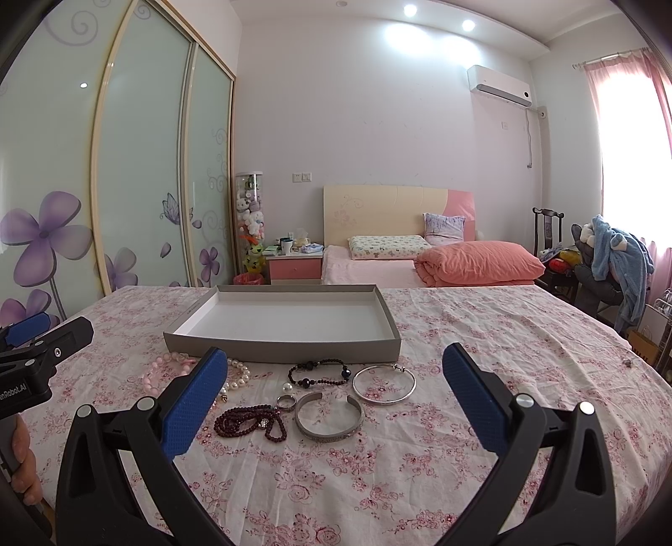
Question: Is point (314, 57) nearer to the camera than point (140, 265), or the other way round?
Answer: point (140, 265)

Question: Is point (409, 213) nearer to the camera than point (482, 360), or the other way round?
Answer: point (482, 360)

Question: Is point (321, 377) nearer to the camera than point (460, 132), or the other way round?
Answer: point (321, 377)

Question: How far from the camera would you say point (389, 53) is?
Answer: approx. 1.89 m

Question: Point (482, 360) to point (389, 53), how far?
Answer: approx. 2.87 m

